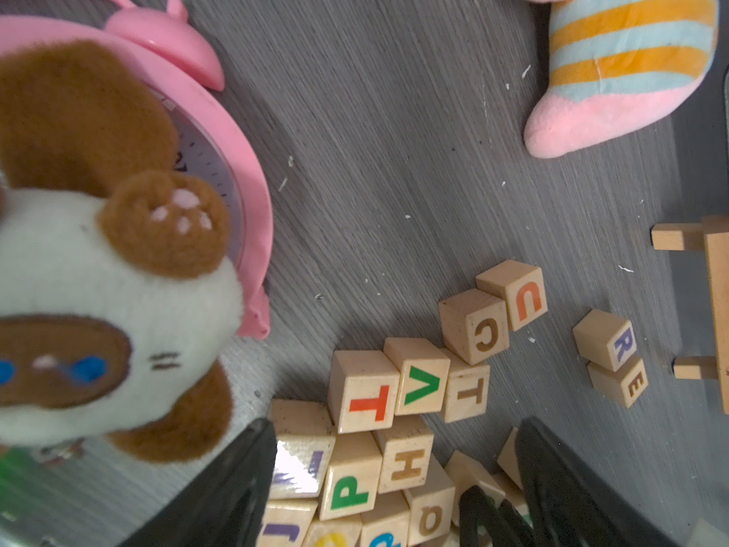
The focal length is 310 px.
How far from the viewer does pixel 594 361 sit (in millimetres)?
235

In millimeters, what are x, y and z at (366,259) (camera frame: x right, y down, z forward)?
(2, -8, 170)

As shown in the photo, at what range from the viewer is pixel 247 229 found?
113 mm

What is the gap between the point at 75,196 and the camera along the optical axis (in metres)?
0.078

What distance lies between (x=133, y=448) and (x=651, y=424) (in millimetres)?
447

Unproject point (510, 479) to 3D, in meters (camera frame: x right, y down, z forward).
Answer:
(0.112, 0.147, 0.229)

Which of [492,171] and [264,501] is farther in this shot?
[492,171]

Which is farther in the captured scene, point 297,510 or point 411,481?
point 411,481

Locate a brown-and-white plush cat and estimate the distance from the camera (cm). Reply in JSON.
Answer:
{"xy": [86, 284], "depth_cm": 7.3}

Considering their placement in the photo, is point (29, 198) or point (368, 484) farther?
point (368, 484)

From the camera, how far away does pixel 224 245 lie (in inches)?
3.48

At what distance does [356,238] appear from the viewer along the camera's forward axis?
0.167 m

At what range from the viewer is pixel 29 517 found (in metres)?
0.144

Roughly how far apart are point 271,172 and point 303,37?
0.197 ft

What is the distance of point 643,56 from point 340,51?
14.1cm

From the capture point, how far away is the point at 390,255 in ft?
0.573

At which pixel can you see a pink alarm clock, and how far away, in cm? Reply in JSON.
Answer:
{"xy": [228, 141], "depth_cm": 10.6}

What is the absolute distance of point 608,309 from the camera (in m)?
0.252

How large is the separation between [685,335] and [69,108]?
492 millimetres
